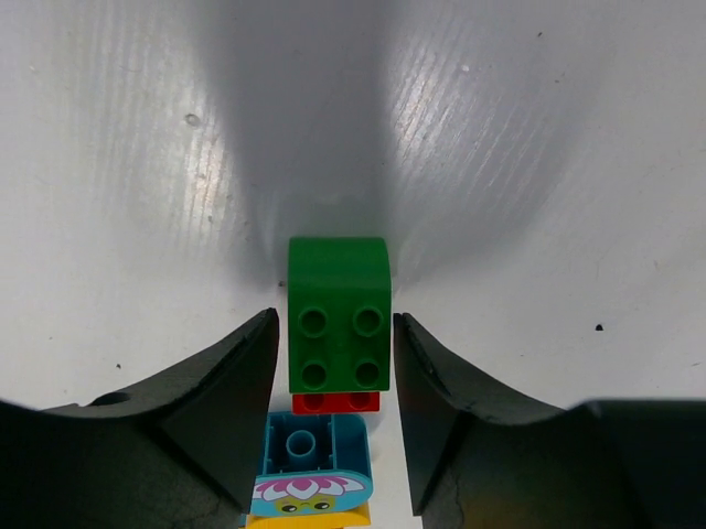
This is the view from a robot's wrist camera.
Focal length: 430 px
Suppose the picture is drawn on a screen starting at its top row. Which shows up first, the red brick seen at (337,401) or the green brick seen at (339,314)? The green brick.
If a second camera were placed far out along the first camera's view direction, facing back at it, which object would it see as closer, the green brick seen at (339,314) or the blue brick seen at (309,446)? The blue brick.
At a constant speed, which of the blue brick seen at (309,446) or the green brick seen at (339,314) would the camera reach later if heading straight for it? The blue brick.
